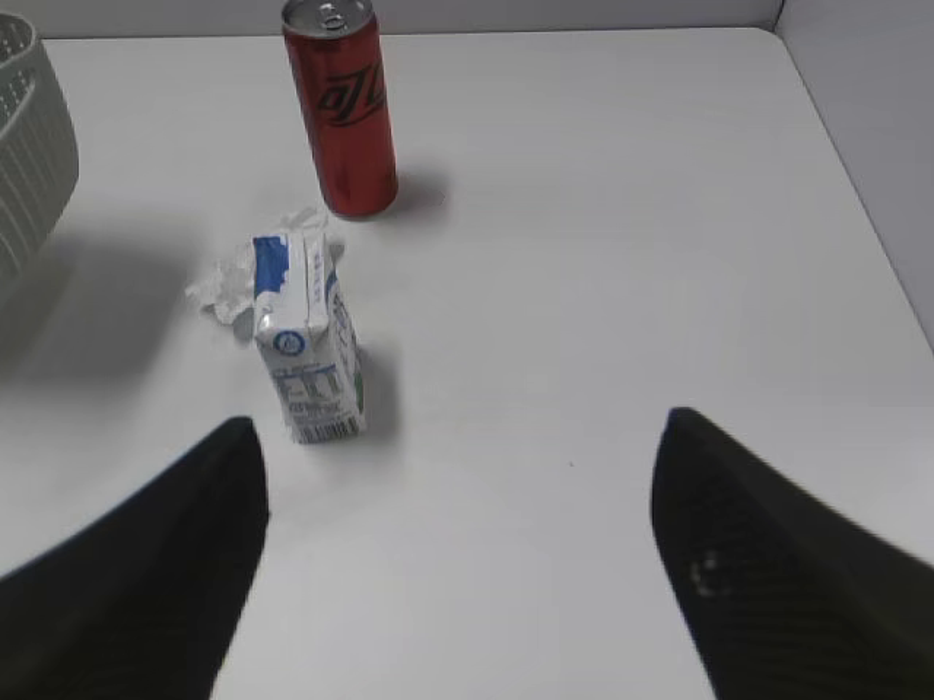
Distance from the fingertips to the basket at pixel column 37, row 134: 35 cm.
